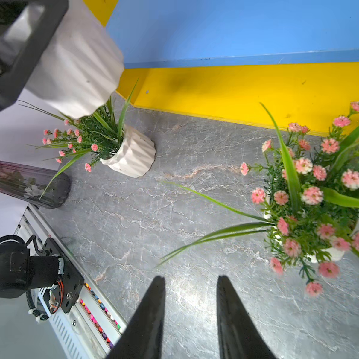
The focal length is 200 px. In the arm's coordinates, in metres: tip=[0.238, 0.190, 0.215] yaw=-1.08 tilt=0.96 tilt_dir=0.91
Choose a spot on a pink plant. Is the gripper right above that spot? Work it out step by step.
Pink plant: pixel (328, 199)
Going straight down, the gripper lands at: (270, 273)
Error right in the picture ≈ 0.068 m
Error up in the picture ≈ 0.050 m
Picture right, in the arm's axes = (cos(yaw), sin(yaw)) = (cos(-1.08), sin(-1.08)) = (0.471, -0.882)
Picture up, in the arm's axes = (-sin(yaw), cos(yaw)) = (0.882, 0.471)
Move = error right × picture right + error up × picture up = 0.068 × (0.471, -0.882) + 0.050 × (0.882, 0.471) = (0.076, -0.036) m
Target = tip + move = (0.238, 0.190) + (0.076, -0.036) = (0.314, 0.154) m
Distance to move = √(0.076² + (-0.036)²) = 0.084 m
Lined up (within 0.02 m)? 0.084 ≥ 0.02, so no
